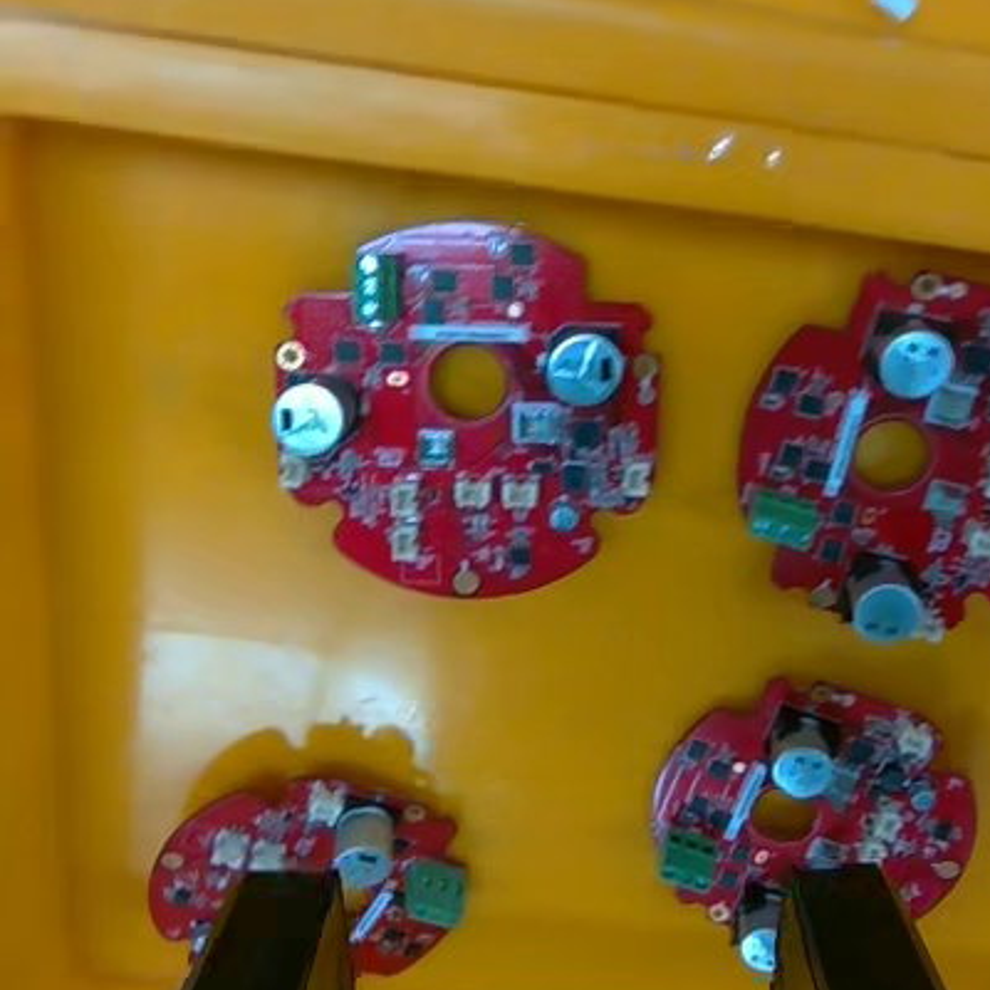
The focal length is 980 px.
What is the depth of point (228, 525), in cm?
25.4
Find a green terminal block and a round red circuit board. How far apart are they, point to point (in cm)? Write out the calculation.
Green terminal block: pixel (426, 889), depth: about 28.4 cm
Round red circuit board: pixel (879, 785), depth: about 27.2 cm
Offset across the image: about 13.4 cm
Depth offset = 28.4 - 27.2 = 1.2 cm
Distance = sqrt(offset across the image^2 + depth offset^2) = sqrt(13.4^2 + 1.2^2) = 13.5 cm
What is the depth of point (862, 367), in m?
0.234
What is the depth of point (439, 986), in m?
0.316
